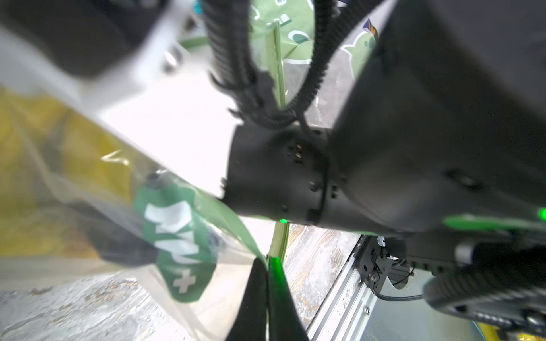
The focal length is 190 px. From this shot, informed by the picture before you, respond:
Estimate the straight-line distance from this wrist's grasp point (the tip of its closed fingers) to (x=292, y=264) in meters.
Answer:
0.211

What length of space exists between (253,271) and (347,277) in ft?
1.046

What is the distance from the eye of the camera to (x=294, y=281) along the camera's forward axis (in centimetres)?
27.7

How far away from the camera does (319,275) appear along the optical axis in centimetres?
30.2

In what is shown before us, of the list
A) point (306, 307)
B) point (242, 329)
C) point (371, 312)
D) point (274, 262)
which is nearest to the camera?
point (242, 329)

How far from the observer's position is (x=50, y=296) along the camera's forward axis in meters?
0.161

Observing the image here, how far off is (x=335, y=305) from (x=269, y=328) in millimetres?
313

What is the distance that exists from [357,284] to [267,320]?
34.7cm

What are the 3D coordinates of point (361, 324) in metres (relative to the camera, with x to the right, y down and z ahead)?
(0.155, 0.256, 0.319)

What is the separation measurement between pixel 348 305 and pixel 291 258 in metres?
0.136

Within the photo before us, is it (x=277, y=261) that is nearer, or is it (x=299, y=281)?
(x=277, y=261)

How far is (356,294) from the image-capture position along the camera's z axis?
0.330 m

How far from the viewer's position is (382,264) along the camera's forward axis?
0.363 meters

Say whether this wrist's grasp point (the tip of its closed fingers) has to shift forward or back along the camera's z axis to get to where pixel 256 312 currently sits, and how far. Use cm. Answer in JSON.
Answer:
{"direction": "back", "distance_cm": 3.2}

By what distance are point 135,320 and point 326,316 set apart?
0.253 m

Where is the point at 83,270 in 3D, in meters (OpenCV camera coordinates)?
(-0.163, 0.091, 0.168)

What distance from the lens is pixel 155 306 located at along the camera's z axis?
0.633 feet

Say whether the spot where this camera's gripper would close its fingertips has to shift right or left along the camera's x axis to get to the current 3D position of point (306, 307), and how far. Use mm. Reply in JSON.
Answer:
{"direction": "right", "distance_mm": 55}

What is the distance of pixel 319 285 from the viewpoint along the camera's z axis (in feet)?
0.977

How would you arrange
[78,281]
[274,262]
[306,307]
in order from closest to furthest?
[274,262]
[78,281]
[306,307]

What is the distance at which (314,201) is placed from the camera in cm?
10.6

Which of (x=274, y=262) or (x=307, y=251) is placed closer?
(x=274, y=262)

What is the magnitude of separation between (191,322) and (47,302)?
0.121m

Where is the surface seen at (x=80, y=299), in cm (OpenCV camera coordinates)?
(-16.7, 11.6, 17.0)

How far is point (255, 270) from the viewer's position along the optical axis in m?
0.082

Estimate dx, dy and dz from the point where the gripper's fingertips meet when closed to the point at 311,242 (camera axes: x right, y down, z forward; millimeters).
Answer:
(67, 71, 211)
